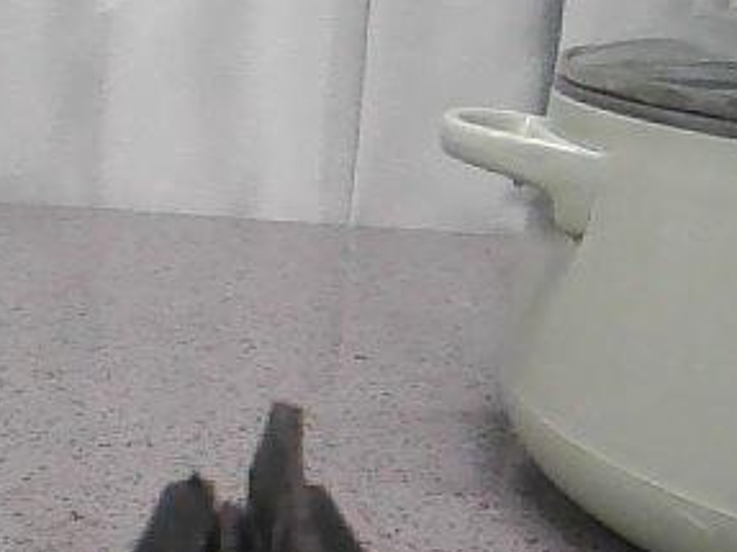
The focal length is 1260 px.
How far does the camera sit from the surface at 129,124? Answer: 77.3 cm
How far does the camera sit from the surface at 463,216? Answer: 80.4 cm
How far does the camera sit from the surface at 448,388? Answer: 51.5 cm
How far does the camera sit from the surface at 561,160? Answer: 36.3 cm
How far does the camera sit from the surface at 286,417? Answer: 15.0 cm
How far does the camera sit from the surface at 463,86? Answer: 77.8 cm
